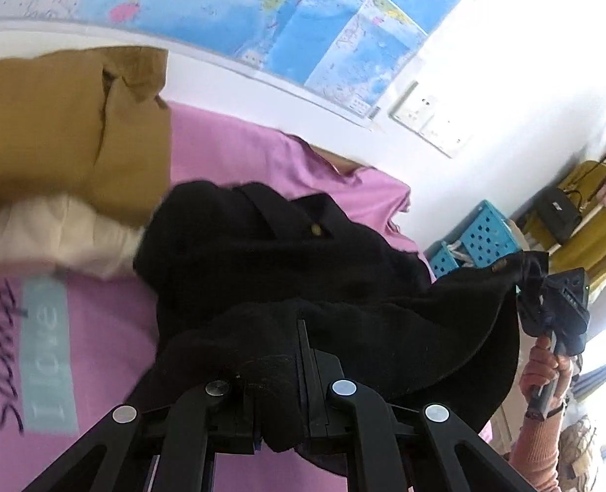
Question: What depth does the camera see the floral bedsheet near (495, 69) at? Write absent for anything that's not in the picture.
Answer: absent

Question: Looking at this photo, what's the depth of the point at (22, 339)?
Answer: 161 mm

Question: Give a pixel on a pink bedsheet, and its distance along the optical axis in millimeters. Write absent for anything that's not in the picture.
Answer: (96, 325), 212 mm

